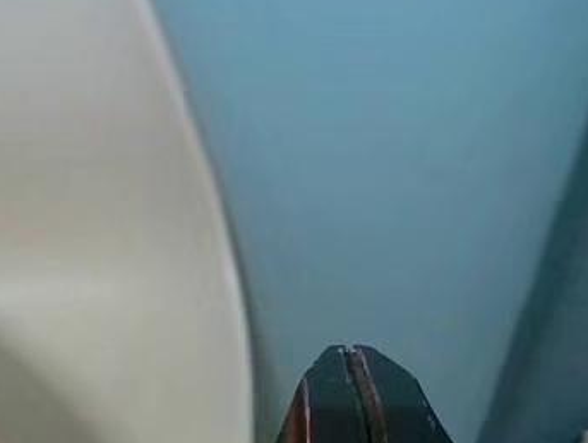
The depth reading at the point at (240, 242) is 27.0 inches.
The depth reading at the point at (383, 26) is 20.5 inches.
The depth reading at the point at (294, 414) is 3.4 inches.
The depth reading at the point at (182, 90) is 23.2 inches.
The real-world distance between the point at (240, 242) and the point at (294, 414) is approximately 23.7 inches.
